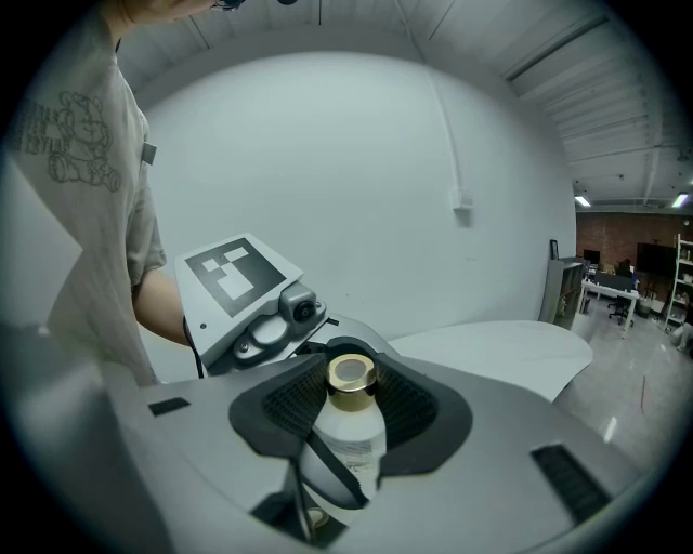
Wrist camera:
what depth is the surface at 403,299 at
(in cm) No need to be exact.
About 58 cm from the camera.

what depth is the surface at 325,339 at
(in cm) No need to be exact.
About 13 cm from the camera.

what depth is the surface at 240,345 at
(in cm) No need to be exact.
About 9 cm from the camera.

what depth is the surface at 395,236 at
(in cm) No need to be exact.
About 54 cm from the camera.

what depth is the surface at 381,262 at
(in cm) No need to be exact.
About 55 cm from the camera.

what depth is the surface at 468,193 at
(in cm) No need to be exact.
About 55 cm from the camera.

